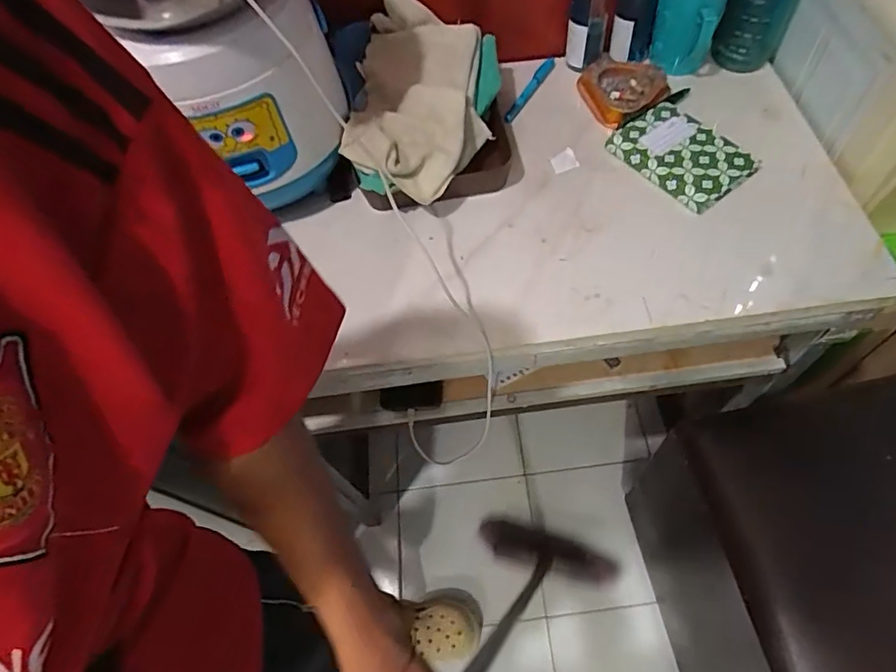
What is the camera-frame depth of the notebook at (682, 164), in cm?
62.3
